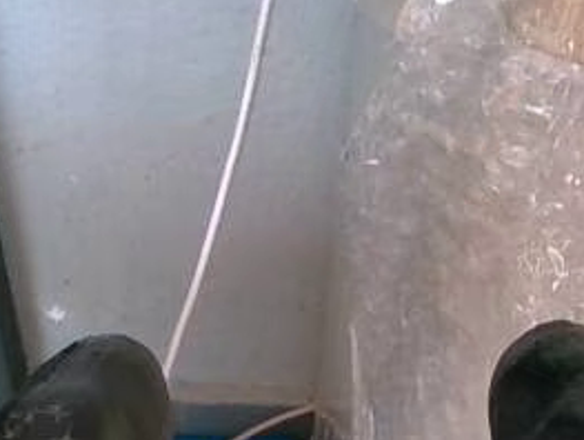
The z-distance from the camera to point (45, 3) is seven hundred fifty-five millimetres.
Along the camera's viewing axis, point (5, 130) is eight hundred twenty-one millimetres out.
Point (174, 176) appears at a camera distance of eight hundred forty-four millimetres.
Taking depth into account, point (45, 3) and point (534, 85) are six hundred fifty-six millimetres apart.
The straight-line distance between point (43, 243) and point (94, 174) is ninety-eight millimetres.
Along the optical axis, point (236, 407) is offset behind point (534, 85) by seven hundred ninety-nine millimetres.
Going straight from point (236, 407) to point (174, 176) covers two hundred seventy-five millimetres.
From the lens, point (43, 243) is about eight hundred eighty-six millimetres away.
